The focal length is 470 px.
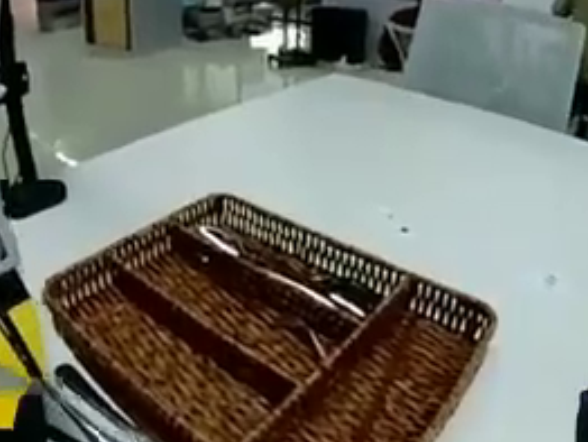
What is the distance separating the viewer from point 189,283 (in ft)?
1.610

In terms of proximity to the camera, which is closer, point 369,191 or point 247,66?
point 369,191

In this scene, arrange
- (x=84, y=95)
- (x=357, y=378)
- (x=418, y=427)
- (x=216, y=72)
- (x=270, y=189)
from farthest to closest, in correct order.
(x=216, y=72), (x=84, y=95), (x=270, y=189), (x=357, y=378), (x=418, y=427)

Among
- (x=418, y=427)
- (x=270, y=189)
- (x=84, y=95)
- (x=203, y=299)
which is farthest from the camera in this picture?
(x=84, y=95)

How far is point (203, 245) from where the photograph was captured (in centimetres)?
49.9

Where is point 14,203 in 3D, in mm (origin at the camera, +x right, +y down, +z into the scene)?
(-398, -21, 594)

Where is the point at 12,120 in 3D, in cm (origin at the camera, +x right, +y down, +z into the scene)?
(-54.6, -18.8, 79.0)

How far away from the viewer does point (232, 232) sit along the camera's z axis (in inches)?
22.19

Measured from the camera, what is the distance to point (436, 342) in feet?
1.398

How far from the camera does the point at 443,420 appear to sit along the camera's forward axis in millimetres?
315

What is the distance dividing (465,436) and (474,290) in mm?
198

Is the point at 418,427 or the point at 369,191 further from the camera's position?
the point at 369,191

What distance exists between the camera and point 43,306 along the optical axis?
455 millimetres

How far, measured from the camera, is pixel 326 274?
1.649 feet

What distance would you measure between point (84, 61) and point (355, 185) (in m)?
4.949

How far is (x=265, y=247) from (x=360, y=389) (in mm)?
218

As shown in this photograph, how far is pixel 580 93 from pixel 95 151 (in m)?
2.786

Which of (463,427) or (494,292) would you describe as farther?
(494,292)

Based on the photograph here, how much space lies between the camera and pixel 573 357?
1.326 feet

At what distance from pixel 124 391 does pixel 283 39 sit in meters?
5.141

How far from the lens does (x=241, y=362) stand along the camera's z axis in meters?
0.375

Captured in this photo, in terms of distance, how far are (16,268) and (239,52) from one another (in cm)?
506.2

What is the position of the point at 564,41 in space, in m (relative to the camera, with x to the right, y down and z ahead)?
(0.646, -0.422, 0.944)
